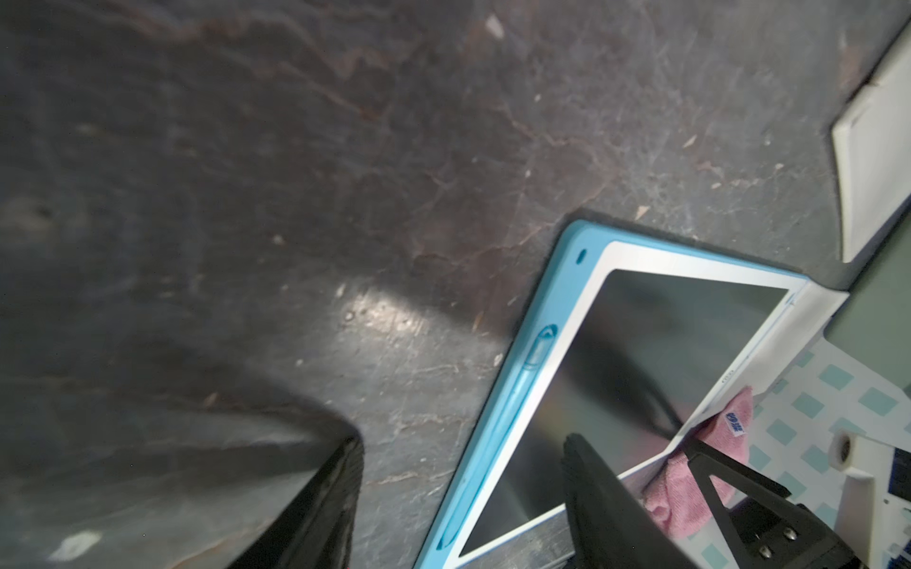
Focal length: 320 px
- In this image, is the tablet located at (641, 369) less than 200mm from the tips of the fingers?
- yes
